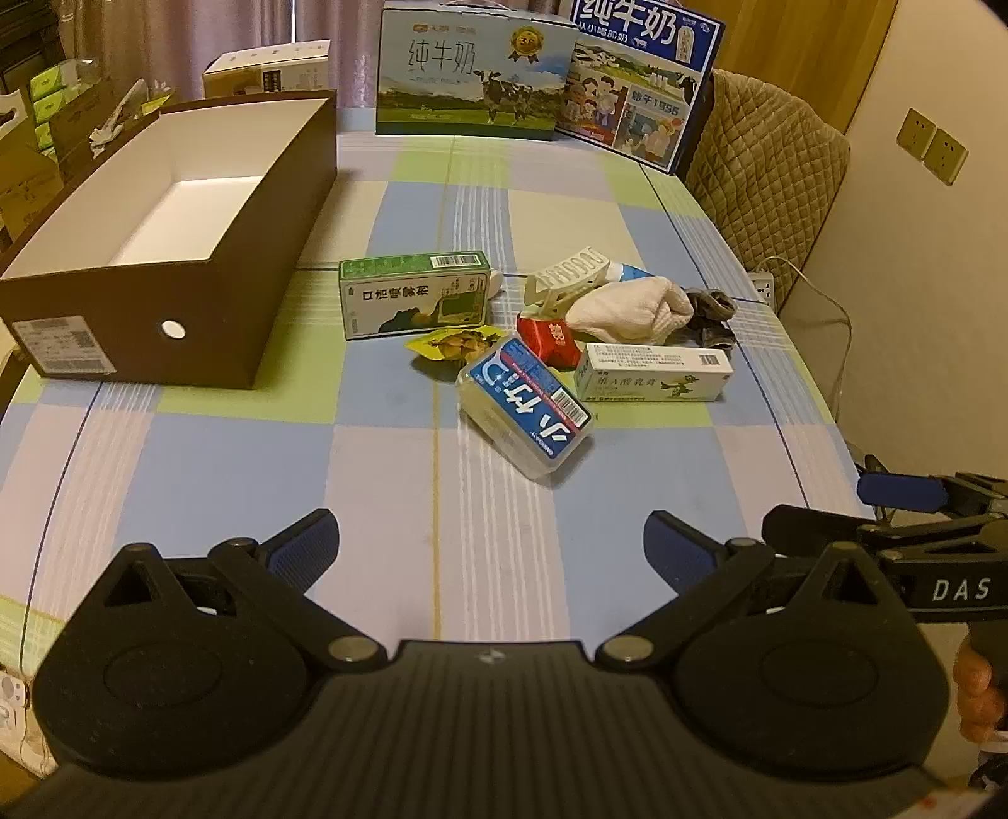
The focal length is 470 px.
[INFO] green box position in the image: x=415, y=302
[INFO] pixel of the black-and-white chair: Not in view.
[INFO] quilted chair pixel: x=763, y=183
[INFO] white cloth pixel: x=630, y=309
